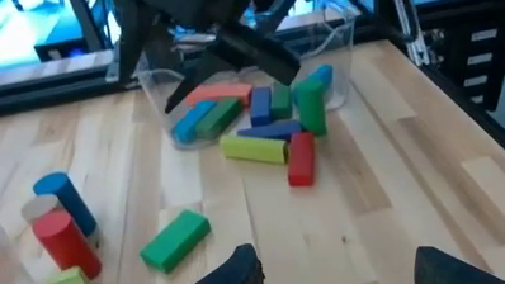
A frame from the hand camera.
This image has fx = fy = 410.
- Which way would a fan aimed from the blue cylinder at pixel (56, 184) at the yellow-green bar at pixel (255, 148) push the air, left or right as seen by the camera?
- right
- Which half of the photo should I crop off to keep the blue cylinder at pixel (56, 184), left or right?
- right
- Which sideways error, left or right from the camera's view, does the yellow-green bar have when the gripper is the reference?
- left
